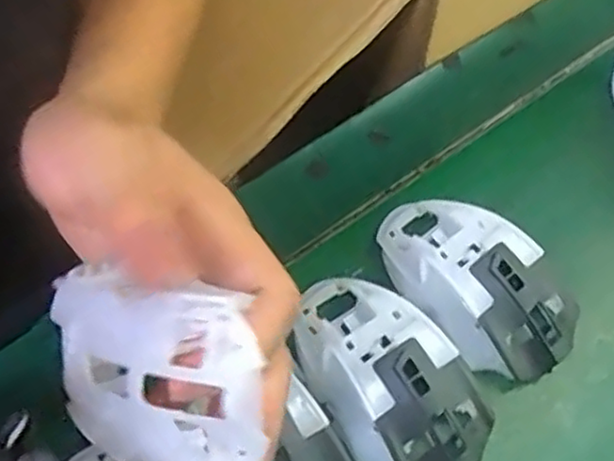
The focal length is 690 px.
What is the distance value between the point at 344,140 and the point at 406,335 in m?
0.139

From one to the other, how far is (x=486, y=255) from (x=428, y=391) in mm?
78

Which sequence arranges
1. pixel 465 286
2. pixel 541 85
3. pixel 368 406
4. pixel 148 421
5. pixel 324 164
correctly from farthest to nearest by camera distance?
pixel 541 85, pixel 324 164, pixel 465 286, pixel 368 406, pixel 148 421

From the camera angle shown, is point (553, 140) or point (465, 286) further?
point (553, 140)

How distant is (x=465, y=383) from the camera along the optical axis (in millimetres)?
321

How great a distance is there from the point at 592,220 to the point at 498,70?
0.117m

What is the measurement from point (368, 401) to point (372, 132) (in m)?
0.172

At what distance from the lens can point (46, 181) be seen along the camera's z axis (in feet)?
0.710

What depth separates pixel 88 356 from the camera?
0.202 meters

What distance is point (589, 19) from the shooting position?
484 mm

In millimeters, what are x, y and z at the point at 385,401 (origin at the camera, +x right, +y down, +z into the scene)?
(35, 77, 309)

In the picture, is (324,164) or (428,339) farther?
(324,164)

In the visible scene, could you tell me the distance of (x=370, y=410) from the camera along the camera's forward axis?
308 mm

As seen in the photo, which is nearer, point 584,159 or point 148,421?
point 148,421

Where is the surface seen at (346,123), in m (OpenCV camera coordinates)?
(0.024, -0.065, 0.417)

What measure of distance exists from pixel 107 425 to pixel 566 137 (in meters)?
0.361

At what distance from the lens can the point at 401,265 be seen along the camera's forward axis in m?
0.360

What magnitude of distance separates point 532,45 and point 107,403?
0.386m

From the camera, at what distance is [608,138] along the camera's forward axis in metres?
0.436

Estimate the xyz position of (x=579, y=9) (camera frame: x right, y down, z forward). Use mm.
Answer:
(195, -157, 487)

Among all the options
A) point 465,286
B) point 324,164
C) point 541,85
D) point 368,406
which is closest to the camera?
point 368,406

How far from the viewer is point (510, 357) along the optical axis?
1.103ft

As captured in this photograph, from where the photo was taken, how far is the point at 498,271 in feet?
1.113
